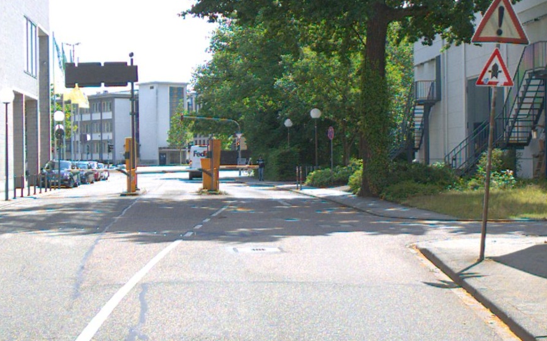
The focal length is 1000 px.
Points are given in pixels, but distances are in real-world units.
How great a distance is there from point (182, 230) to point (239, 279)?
841cm

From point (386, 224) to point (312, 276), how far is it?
9.49 m

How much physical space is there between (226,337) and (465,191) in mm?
24181

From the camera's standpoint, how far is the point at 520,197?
28.4 meters

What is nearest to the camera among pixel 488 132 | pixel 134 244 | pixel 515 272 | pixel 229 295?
pixel 229 295

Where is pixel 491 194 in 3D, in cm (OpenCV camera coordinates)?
(649, 68, 2991)

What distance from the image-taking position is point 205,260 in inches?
584

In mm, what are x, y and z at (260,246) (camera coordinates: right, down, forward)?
(-227, 1252, 17212)

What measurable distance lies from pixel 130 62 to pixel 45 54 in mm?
21305

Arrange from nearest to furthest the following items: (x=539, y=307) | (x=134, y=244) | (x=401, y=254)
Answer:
(x=539, y=307) < (x=401, y=254) < (x=134, y=244)

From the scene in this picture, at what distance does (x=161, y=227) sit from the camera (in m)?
21.6

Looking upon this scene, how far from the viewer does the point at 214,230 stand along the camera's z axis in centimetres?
2086

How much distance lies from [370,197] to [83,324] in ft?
84.0

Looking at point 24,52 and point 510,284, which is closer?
point 510,284

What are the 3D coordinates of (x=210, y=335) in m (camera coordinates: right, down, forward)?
(-0.54, 1.34, 8.47)

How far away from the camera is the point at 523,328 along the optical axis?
874 centimetres

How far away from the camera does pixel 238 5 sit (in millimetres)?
28431

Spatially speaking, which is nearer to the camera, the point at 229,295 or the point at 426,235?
the point at 229,295

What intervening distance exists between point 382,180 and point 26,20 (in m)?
27.5

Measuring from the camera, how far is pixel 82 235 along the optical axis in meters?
19.9

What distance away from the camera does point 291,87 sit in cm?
6482

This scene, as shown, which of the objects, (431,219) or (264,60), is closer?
(431,219)

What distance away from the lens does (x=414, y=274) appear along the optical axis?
13158 millimetres
